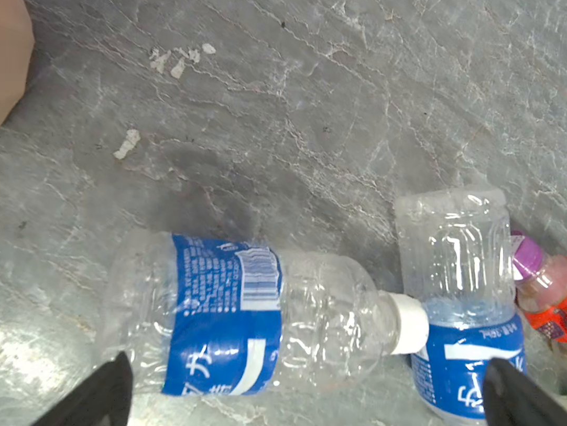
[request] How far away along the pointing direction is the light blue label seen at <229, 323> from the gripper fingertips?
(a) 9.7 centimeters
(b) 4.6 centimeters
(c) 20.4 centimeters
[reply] b
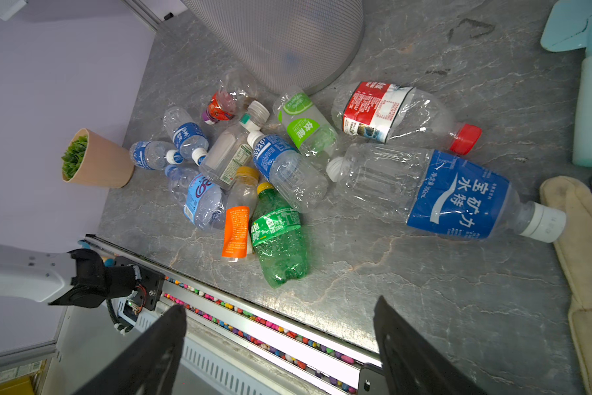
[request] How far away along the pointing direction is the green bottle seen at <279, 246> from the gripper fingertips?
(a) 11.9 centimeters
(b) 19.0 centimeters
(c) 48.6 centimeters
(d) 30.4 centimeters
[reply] b
